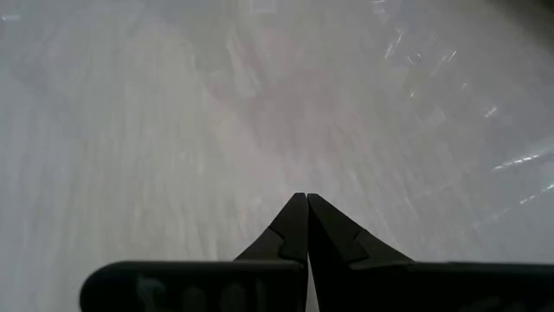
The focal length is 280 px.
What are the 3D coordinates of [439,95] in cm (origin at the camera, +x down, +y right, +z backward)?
(-3.8, 9.8, -17.2)

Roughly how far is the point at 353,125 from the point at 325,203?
7.0cm

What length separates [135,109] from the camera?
0.14 m

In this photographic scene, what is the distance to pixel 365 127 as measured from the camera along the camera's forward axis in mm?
152

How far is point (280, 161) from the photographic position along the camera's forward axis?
13.5 centimetres

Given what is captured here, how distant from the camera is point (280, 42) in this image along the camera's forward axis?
7.17 inches

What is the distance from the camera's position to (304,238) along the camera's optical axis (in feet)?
0.23

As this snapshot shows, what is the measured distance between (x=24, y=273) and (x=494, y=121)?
23.7 cm

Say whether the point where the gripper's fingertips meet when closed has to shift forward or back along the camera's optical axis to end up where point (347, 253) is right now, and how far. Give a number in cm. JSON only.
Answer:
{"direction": "back", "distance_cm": 4.7}

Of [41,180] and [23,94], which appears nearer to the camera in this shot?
[41,180]

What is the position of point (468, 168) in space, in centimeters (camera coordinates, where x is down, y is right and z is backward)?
(0.6, 9.8, -14.5)

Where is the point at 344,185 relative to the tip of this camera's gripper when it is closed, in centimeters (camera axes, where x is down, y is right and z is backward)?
(-0.5, 1.9, -2.2)

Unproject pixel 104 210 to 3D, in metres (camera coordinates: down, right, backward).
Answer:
(0.022, -0.072, -0.114)

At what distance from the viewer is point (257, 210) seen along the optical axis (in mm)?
121

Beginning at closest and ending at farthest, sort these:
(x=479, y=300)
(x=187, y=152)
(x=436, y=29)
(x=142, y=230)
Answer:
(x=479, y=300)
(x=142, y=230)
(x=187, y=152)
(x=436, y=29)

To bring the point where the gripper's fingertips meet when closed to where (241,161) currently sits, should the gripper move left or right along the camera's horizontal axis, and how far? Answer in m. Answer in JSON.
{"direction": "left", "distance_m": 0.029}

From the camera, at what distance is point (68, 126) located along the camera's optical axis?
13.3cm

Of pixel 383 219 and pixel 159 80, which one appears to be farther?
pixel 159 80

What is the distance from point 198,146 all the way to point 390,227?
3.77 inches

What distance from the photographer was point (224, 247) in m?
0.11

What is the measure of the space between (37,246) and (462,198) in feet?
0.60

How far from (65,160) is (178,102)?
0.06 m

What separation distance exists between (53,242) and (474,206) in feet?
0.60

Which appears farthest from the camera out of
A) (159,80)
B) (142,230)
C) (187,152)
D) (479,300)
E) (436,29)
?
(436,29)

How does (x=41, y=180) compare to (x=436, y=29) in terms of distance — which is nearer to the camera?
(x=41, y=180)

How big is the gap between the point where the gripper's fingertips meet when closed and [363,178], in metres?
0.04

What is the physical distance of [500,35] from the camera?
0.21 metres
